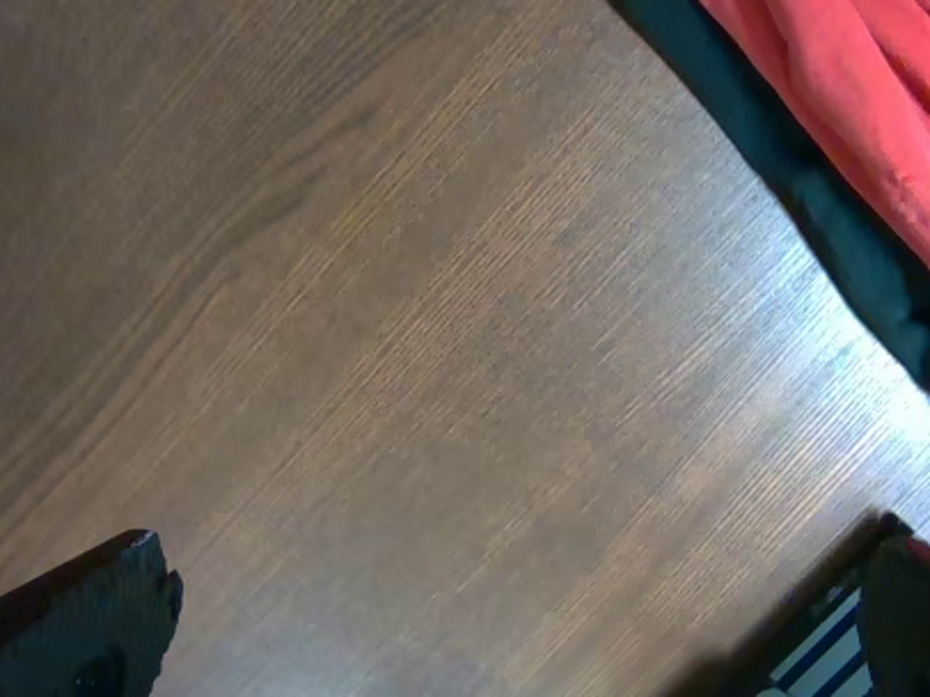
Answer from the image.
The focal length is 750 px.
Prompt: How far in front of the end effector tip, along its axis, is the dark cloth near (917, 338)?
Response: 0.244 meters

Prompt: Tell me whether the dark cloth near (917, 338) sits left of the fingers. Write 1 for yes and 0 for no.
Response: 0

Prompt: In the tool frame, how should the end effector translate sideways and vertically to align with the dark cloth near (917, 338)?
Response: right by 0.190 meters, down by 0.092 meters

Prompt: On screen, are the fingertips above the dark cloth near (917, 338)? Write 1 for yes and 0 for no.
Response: 0

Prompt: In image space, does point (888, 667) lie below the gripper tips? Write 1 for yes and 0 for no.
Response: 1

